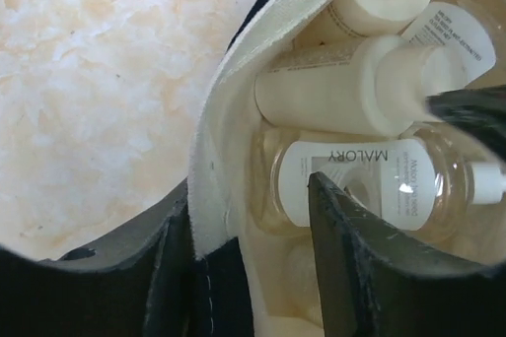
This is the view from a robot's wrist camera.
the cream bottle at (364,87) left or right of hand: Right
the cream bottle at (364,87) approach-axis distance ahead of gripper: 3.8 inches
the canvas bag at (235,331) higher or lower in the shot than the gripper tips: Lower
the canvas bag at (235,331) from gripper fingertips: 2.3 inches
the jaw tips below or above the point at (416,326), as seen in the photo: Above
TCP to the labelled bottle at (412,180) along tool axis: 2.6 inches
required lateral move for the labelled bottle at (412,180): Right
